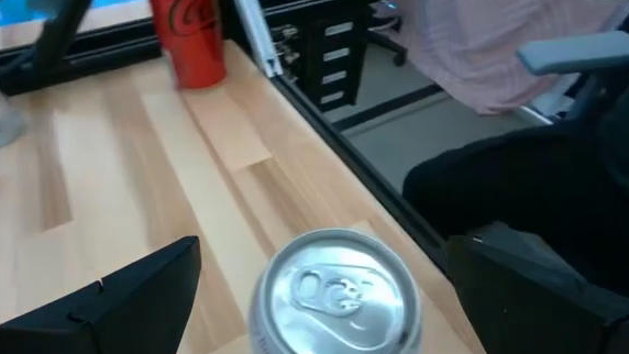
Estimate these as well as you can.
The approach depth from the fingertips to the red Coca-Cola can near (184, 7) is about 27.0 cm.
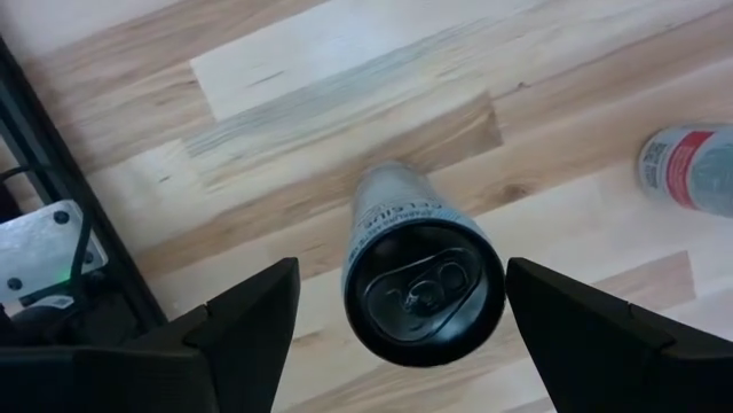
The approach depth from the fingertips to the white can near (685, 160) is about 13.1 cm.
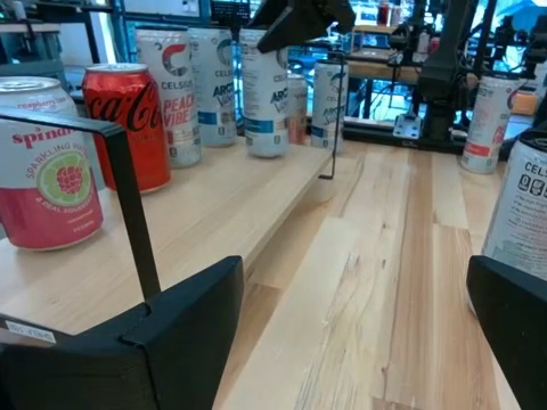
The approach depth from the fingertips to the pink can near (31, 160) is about 13.9 cm.
